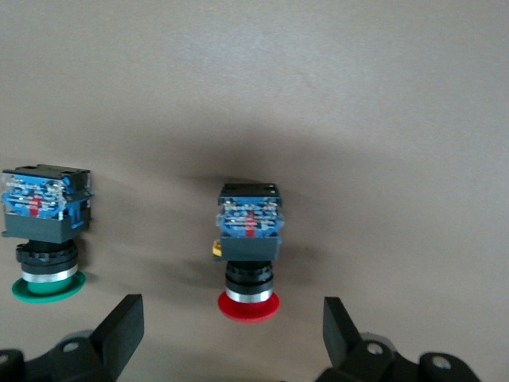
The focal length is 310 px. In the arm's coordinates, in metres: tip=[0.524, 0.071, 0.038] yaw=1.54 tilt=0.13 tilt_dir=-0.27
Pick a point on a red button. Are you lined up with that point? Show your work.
Red button: at (247, 306)
Spot straight below the gripper: (238, 289)
Offset right in the image ≈ 0.004 m
Offset up in the image ≈ -0.014 m
Image right, in the arm's axes = (cos(yaw), sin(yaw)) = (cos(1.54), sin(1.54)) = (0.031, 1.000)
Image up, in the arm's axes = (-sin(yaw), cos(yaw)) = (-1.000, 0.031)
Move = offset right × image right + offset up × image up = 0.004 × (0.031, 1.000) + (-0.014) × (-1.000, 0.031) = (0.014, 0.004) m
Goal = tip + move = (0.524, 0.071) + (0.014, 0.004) = (0.538, 0.075) m
Length of the move = √(0.014² + 0.004²) = 0.015 m
Lined up (within 0.02 m)? 0.015 < 0.02, so yes
